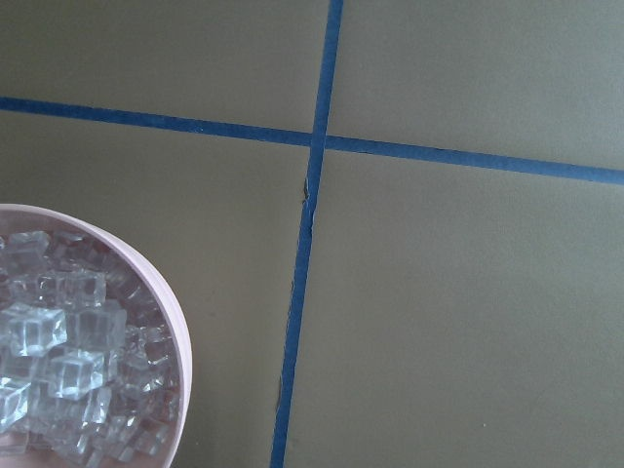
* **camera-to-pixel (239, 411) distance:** 346 millimetres
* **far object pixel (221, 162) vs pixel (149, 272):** pixel (221, 162)
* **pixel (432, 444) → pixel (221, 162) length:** 266 millimetres
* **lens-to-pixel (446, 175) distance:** 334 millimetres
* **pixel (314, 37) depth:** 333 millimetres
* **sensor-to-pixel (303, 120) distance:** 335 millimetres
